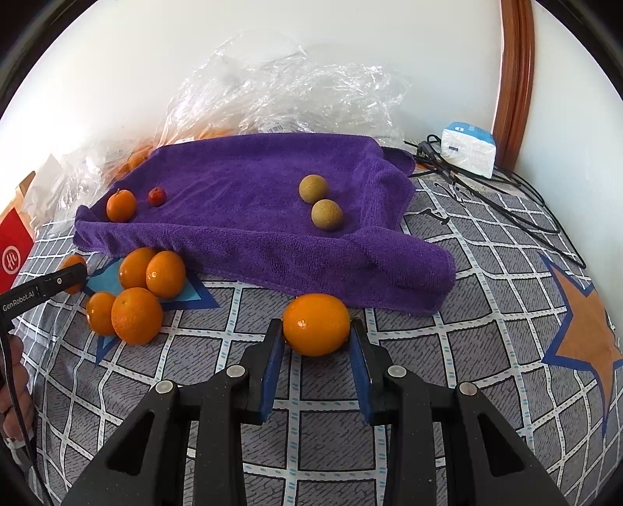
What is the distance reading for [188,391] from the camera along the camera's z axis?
0.215 ft

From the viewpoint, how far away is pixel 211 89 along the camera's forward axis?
312mm

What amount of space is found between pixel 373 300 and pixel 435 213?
0.12 metres

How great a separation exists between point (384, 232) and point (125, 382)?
0.19m

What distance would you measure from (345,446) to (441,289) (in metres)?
0.10

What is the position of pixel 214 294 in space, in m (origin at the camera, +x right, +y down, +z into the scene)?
(-0.071, 0.020, 0.156)

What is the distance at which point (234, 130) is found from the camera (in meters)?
0.35

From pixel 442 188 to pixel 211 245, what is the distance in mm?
247

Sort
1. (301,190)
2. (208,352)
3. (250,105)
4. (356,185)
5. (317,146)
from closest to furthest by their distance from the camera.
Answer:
(208,352), (301,190), (356,185), (317,146), (250,105)

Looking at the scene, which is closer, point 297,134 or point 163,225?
point 163,225

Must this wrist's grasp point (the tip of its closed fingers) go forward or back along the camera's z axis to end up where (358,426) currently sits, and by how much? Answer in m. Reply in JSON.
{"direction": "back", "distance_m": 0.032}

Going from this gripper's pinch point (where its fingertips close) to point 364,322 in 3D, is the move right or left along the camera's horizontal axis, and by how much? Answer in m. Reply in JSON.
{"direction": "right", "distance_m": 0.027}

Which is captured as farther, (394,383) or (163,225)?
(163,225)

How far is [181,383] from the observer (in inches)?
4.35

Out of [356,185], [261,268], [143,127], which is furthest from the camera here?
[143,127]

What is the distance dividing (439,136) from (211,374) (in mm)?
539

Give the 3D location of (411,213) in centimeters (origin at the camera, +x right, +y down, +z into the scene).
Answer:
(8.7, -4.7, 20.5)

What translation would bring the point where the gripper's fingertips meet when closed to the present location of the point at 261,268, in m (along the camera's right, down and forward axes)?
(-0.035, -0.034, 0.020)

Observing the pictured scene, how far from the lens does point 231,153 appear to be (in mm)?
298

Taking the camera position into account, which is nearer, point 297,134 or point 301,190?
point 301,190

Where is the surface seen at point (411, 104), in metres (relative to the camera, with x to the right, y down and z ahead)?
(0.185, -0.312, 0.364)

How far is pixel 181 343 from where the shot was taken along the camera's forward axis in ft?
0.42

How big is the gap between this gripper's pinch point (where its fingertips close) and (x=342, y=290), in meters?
0.03

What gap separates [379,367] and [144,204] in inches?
12.05

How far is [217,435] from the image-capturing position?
0.151ft

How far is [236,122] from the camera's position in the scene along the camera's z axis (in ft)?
1.15

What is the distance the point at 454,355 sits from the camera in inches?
4.48
